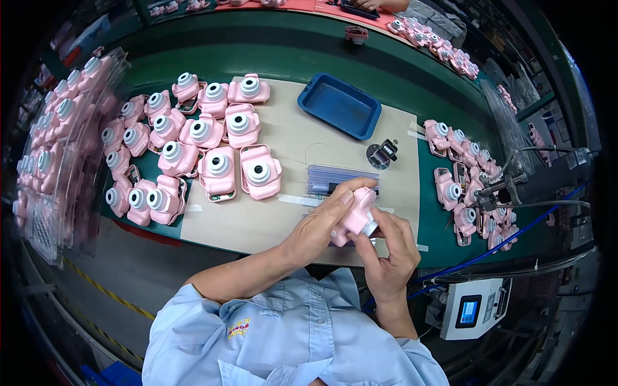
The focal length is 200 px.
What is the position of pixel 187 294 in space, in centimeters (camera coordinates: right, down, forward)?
(-17.4, 13.9, 23.4)

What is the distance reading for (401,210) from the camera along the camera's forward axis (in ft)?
1.17

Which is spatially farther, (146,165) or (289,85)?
(289,85)

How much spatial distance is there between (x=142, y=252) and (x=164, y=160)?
979 mm

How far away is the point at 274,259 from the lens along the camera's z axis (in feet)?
0.73

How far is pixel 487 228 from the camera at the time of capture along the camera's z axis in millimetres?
360

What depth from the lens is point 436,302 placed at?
57.0 cm

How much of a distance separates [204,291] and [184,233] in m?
0.11

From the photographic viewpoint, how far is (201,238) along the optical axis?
30.4 cm

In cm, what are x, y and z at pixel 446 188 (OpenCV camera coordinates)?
(31.0, -2.7, 35.2)

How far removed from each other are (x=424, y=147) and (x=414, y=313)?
619mm

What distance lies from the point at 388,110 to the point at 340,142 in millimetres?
161

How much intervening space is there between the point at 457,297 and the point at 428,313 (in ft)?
0.67

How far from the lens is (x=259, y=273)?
233mm

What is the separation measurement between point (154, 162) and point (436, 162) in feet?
2.00

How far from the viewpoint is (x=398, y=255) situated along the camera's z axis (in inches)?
7.73

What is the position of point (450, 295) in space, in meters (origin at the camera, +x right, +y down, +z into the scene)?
(0.467, 0.303, 0.449)

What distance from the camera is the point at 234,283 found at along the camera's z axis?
24.4 cm

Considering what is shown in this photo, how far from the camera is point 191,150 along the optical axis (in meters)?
0.29
